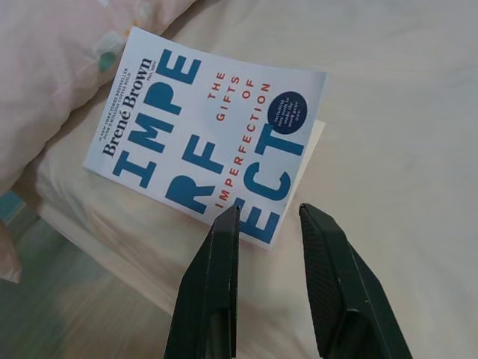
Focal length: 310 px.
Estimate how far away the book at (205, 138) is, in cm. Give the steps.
Physical span ≈ 13.5 cm
Edges: (180, 210), (233, 60)
Apparent span = √((233 − 180)² + (210 − 60)²) = 159 px
Depth = focal length × physical span / apparent span = 310 × 13.5 / 159 = 26.3 cm
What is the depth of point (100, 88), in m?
0.322
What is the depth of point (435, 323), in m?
0.211
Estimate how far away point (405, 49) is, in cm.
35.9
